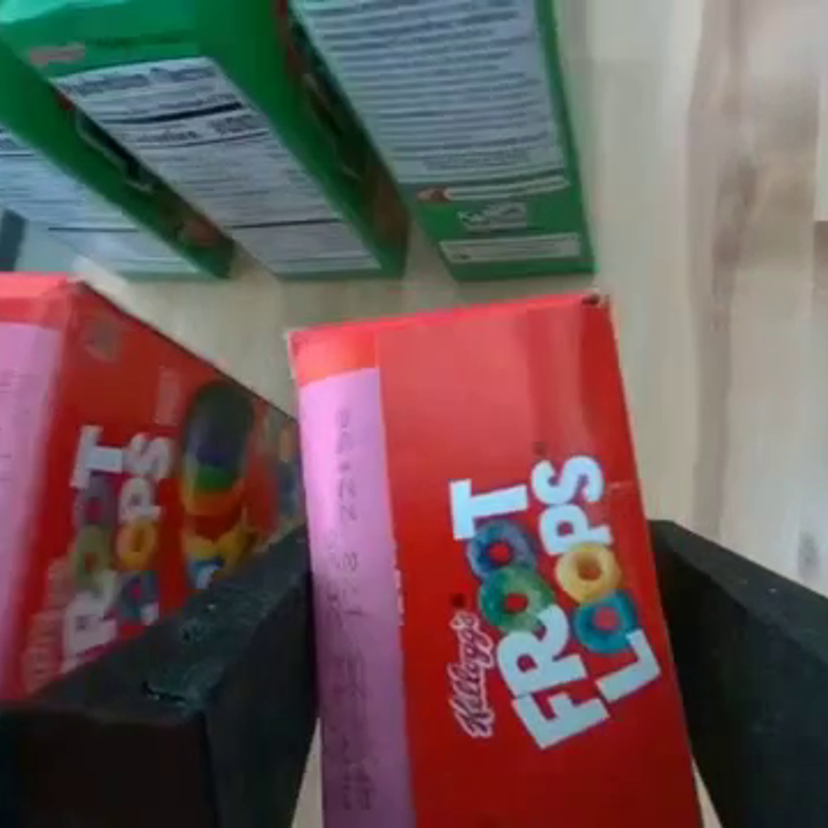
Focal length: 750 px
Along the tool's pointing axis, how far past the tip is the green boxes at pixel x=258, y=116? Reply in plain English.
The approach-axis offset between the TCP and the green boxes at pixel x=258, y=116 is 6.5 centimetres.
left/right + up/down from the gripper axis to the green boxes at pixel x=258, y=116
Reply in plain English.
In the gripper's frame, pointing the fingers straight at the green boxes at pixel x=258, y=116 calls for a shift of 4.3 centimetres left and 6.2 centimetres up.
